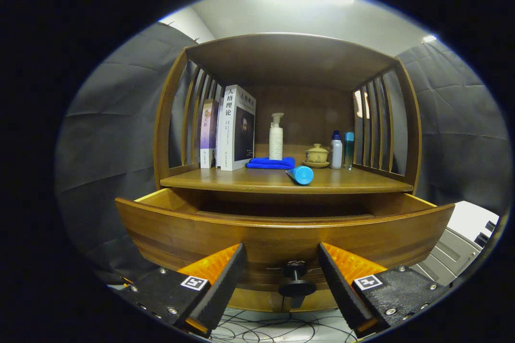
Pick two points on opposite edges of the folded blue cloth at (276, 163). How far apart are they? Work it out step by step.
Real size ≈ 13.7 cm
Edge pixels: (247, 163), (295, 163)
Apparent size = 295 - 247 = 48 px
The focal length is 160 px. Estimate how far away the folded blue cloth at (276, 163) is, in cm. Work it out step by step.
Distance = focal length × real size / apparent size = 160 × 13.7 / 48 = 45.7 cm
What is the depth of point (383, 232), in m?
0.137
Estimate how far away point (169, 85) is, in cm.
20.9
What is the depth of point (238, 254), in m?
0.118
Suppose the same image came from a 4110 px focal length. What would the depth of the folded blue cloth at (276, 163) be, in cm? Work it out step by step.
Distance = focal length × real size / apparent size = 4110 × 13.7 / 48 = 1173.1 cm
